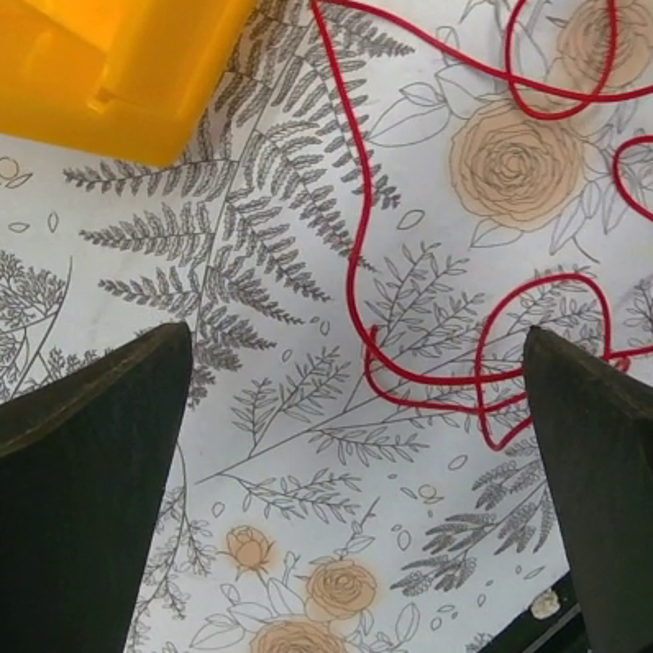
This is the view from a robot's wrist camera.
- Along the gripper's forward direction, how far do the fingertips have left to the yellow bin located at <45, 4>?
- Approx. 9.3 centimetres.
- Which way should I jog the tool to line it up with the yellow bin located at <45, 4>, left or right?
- Left.
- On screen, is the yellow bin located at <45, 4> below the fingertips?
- No.
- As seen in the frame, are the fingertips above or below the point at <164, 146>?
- Below.
